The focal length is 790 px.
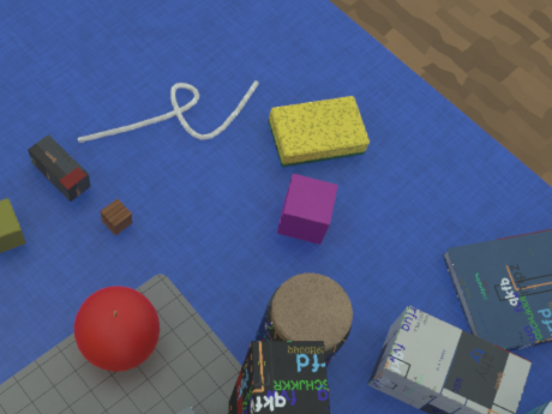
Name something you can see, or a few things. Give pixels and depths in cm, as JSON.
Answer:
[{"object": "jar", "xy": [309, 313], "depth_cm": 72.3}, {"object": "block", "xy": [0, 226], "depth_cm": 80.0}]

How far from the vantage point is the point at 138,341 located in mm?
732

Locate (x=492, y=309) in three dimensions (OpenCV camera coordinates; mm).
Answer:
(232, 110, 860)

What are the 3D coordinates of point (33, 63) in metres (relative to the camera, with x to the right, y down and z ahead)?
(-0.291, -0.173, 0.941)

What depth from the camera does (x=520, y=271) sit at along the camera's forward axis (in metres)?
0.886

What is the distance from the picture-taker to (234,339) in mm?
819

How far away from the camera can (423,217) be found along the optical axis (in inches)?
36.16

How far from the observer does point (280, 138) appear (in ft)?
2.987

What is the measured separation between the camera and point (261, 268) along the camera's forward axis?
861 mm

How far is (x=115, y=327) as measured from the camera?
2.379ft

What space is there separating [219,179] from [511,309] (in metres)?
0.351

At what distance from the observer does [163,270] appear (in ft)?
2.765
